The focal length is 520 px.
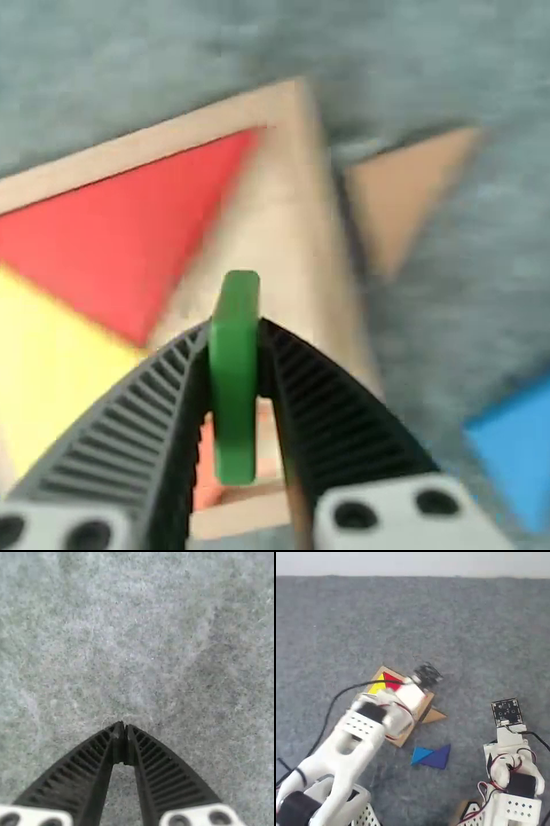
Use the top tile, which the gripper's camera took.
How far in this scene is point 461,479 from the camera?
5.94 inches

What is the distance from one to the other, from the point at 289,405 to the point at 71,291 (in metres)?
0.09

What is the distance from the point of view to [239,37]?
153mm

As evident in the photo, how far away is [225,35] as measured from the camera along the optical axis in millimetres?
153

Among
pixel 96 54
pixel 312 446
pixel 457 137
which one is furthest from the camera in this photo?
pixel 96 54

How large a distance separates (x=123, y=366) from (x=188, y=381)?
0.06 meters

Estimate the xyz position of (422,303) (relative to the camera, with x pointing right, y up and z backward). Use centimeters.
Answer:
(4.2, -0.8, -14.9)

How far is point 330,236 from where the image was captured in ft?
0.47

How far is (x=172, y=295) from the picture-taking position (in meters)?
0.15

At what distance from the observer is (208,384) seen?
0.374ft

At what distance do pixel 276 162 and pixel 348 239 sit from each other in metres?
0.03

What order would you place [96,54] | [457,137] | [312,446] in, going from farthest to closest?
1. [96,54]
2. [457,137]
3. [312,446]

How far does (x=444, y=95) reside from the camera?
146 millimetres

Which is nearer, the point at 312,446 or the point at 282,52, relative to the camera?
the point at 312,446

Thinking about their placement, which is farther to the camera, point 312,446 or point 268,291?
point 268,291

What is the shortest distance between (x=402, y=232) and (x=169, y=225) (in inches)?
2.59

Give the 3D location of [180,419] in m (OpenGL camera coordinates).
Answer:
(-0.017, -0.026, -0.094)

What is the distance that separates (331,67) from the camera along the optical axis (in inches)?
5.90

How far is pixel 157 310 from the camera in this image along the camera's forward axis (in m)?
0.15

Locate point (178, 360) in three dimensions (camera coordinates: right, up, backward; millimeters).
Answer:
(-21, -18, -110)

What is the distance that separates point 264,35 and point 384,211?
0.06m
